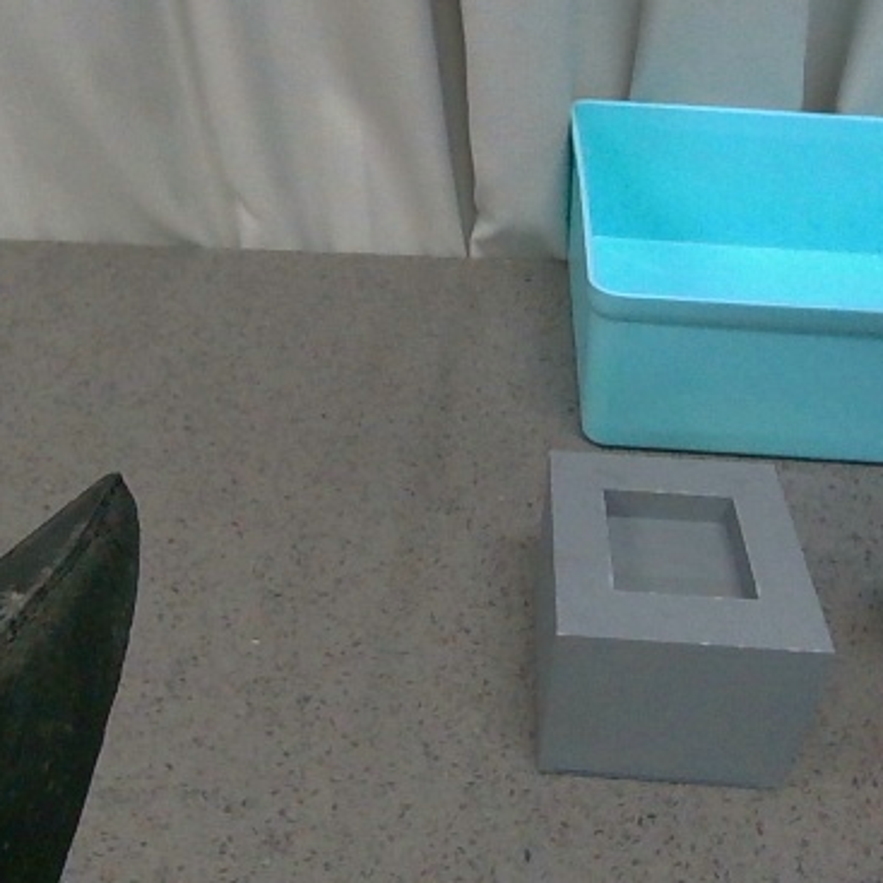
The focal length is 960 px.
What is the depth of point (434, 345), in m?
0.586
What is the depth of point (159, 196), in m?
0.657
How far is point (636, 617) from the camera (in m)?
0.319
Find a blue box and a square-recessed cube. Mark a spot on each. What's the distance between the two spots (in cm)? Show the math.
Blue box: pixel (804, 285), depth ≈ 64.1 cm
Square-recessed cube: pixel (686, 646), depth ≈ 31.2 cm
Difference in the image plane ≈ 21.1 cm
Depth difference = 64.1 − 31.2 = 32.9 cm
Straight-line distance = √(difference in the image plane² + depth difference²) = √(21.1² + 32.9²) = 39.1 cm
